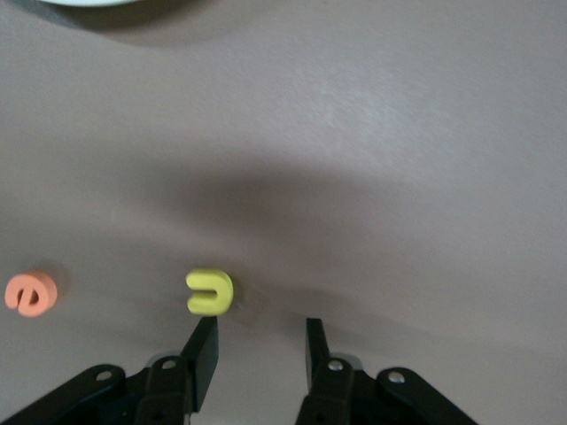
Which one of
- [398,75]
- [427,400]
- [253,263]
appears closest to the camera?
[427,400]

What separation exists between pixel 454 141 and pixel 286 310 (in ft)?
0.417

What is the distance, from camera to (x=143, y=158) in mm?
185

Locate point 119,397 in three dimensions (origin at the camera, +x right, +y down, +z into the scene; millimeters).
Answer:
(-51, 56, 104)

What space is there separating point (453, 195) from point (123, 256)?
18.4 centimetres

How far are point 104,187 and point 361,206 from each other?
14.1cm

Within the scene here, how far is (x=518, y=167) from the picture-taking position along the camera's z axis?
0.174 meters

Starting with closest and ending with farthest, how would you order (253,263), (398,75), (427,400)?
(427,400), (398,75), (253,263)

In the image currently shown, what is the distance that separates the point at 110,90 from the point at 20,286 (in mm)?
123

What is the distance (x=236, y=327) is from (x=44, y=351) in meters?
0.123

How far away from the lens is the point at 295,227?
0.186 metres

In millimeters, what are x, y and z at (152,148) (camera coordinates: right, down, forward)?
(-71, -35, 183)

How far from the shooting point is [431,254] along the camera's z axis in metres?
0.184

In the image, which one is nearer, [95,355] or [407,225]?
[407,225]

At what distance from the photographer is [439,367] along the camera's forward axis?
196 millimetres

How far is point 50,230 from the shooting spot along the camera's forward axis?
19.5cm

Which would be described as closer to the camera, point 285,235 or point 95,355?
point 285,235

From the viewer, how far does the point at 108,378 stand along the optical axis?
0.105 m

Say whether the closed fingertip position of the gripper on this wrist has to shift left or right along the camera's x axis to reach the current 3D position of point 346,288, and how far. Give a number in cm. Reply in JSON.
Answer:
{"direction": "right", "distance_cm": 4.5}

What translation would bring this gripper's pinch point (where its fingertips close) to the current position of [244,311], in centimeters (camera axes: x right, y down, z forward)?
(-1.3, -0.4, 3.3)

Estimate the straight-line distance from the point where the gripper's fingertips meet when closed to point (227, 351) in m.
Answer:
0.051

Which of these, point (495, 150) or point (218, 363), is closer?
point (495, 150)

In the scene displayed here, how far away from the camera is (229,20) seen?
17.0 cm

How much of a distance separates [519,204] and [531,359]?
0.090 metres

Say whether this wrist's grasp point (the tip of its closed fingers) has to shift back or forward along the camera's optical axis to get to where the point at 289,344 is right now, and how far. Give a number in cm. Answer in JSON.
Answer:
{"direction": "forward", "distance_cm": 3.5}

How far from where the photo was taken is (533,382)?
0.194 m

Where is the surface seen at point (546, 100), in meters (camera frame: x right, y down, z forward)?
(0.128, -0.056, 0.167)
